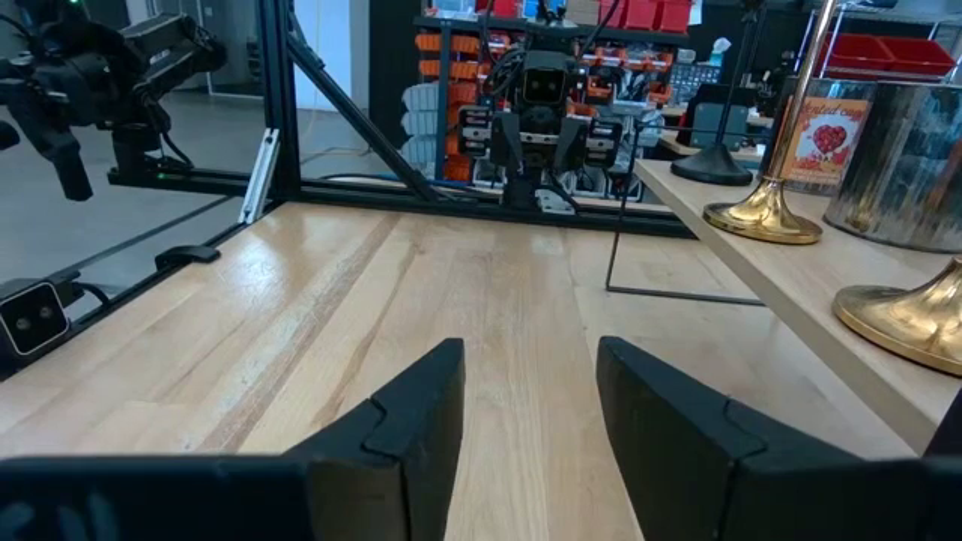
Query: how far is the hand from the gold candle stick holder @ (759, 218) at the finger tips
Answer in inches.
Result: 9.4
